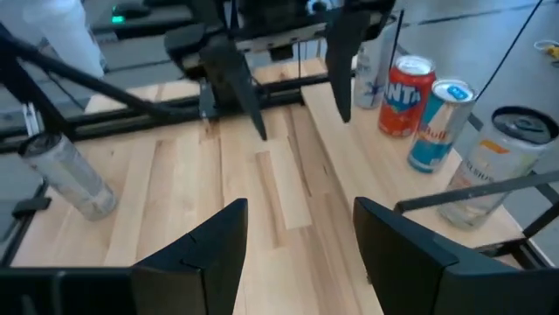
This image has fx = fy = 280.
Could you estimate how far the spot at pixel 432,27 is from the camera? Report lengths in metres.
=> 2.69
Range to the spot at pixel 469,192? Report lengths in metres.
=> 0.25
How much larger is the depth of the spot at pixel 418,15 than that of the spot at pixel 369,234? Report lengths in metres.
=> 2.81
